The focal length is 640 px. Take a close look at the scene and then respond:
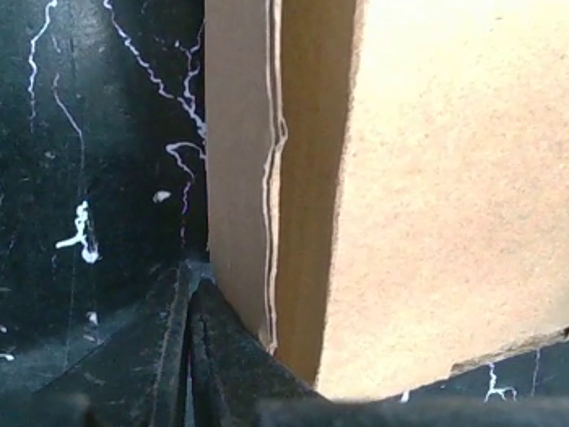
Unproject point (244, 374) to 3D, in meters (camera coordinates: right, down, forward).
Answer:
(-0.005, 0.022, 0.086)

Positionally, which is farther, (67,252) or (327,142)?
(67,252)

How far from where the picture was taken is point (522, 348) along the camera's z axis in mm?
139

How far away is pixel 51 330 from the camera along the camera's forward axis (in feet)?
0.473

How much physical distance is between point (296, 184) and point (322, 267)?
0.045 feet

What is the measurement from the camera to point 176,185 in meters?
0.140

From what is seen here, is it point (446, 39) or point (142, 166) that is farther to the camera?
point (142, 166)

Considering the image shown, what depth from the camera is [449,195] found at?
0.346ft

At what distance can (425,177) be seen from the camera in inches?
3.98

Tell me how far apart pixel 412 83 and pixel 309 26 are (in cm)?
1.6

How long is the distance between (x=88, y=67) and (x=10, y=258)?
45 millimetres

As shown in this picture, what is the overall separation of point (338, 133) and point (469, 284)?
0.147ft

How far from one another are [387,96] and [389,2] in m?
0.013

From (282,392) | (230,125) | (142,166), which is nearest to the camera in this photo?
(282,392)

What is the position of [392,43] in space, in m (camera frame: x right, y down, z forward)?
(0.014, -0.023, 0.087)

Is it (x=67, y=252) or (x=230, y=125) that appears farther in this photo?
(x=67, y=252)

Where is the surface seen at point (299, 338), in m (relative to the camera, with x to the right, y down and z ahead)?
(0.002, 0.022, 0.113)

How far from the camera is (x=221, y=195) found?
0.401 feet

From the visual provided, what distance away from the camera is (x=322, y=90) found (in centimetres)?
9.1

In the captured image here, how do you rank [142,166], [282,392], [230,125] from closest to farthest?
[282,392] < [230,125] < [142,166]

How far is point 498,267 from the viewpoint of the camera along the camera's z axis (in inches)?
4.76

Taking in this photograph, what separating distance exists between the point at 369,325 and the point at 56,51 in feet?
0.245

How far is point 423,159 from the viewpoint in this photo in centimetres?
9.9
